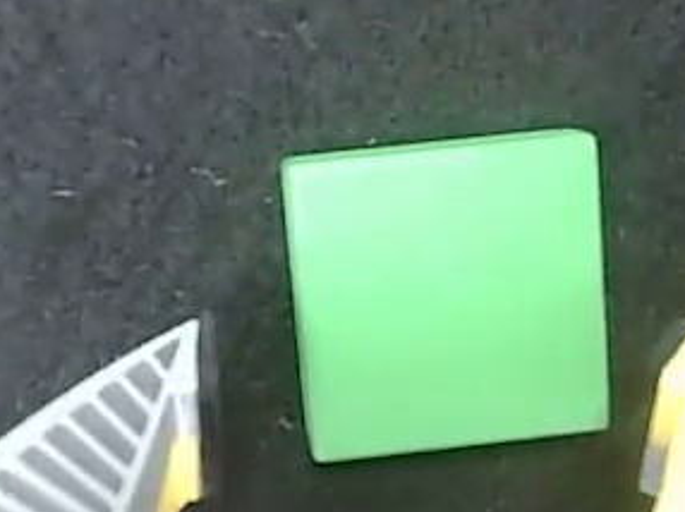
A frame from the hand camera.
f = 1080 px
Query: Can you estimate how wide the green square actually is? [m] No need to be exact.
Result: 0.04 meters
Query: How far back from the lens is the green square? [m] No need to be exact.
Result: 0.13 meters
